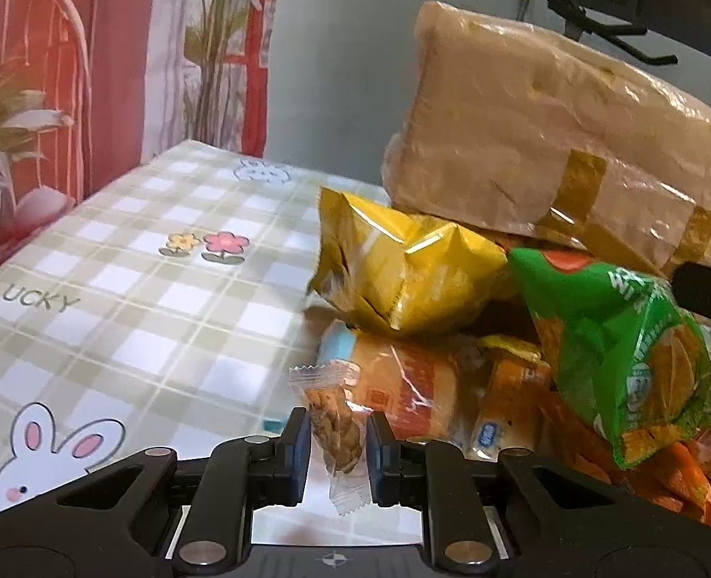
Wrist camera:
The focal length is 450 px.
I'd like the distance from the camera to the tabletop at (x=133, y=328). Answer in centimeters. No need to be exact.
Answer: about 29cm
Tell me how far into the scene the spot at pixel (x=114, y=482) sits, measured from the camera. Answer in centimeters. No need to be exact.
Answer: about 8cm
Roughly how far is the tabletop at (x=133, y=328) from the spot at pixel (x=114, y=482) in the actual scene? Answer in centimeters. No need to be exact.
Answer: about 24cm
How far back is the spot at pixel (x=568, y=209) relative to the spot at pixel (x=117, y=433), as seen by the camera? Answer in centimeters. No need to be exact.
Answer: about 6cm
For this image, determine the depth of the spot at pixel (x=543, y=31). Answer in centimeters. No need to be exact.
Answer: about 23cm
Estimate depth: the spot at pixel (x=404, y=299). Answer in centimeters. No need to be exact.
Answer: about 26cm
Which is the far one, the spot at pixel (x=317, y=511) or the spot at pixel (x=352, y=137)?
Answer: the spot at pixel (x=352, y=137)
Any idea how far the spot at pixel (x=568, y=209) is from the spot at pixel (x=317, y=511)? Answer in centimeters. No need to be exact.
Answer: about 24cm
